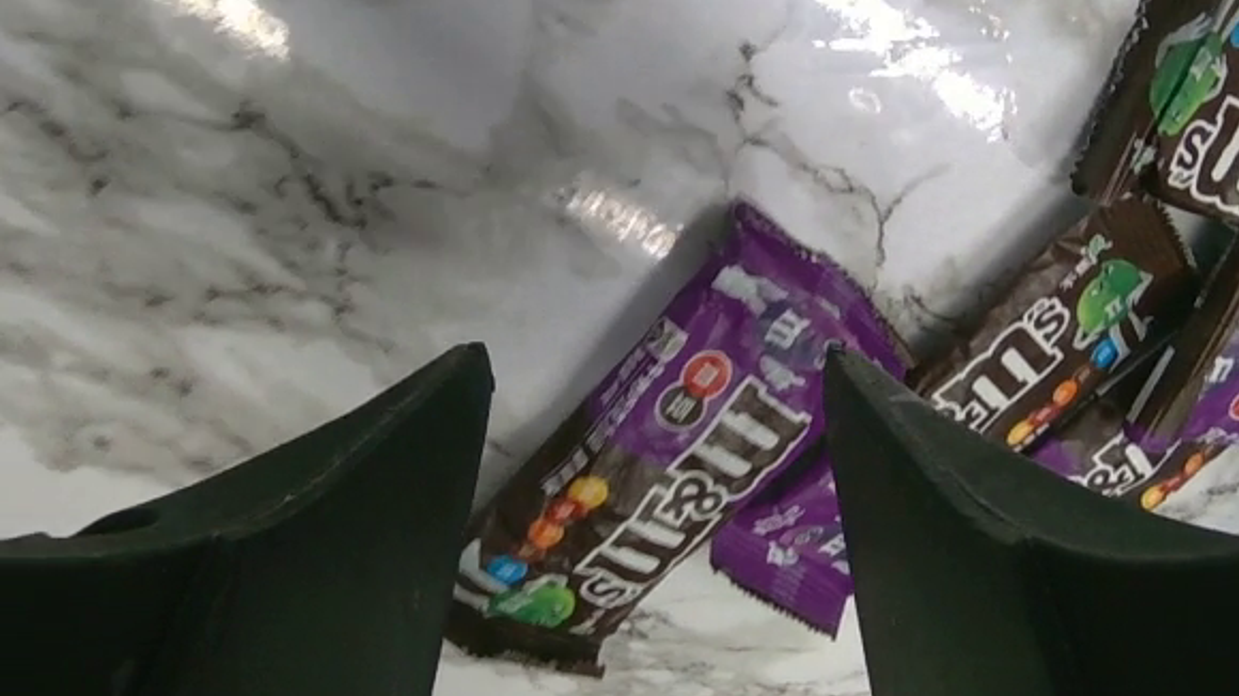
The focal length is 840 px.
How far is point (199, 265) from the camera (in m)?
0.157
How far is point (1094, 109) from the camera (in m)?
0.194
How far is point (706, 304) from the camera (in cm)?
17.8
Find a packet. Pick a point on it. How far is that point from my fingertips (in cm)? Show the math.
Where the fingertips would meet: pixel (653, 363), depth ≈ 14.9 cm
Packet: pixel (686, 430), depth ≈ 18.9 cm
Forward = object depth − fingertip depth = 18.9 − 14.9 = 4.0 cm
Right of the fingertips ≈ 0.6 cm
Down from the fingertips ≈ 2.0 cm
Straight-line distance = √(forward² + right² + down²) = √(4.0² + 0.6² + 2.0²) = 4.5 cm
